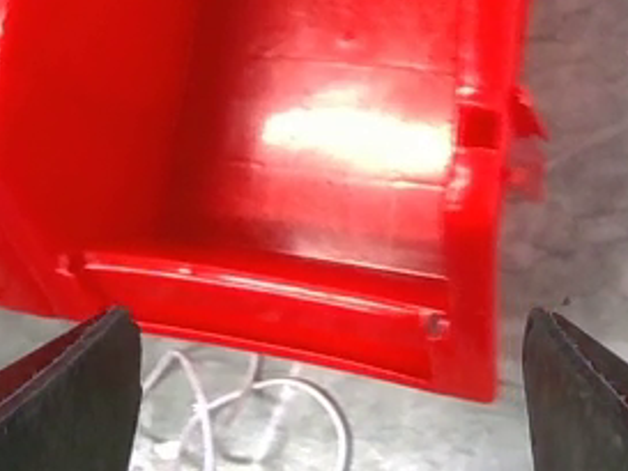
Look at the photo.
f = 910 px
Operator: How far from the surface at (83,145) is the surface at (537,228)? Measure in centimetres.
Robot: About 11.8 centimetres.
Operator: Could you estimate how far the surface at (83,145) is from the camera? Measure in centimetres.
Robot: About 22.8 centimetres.
Operator: What is the depth value of the surface at (456,391)? Measure in centimetres.
Robot: About 20.6 centimetres.
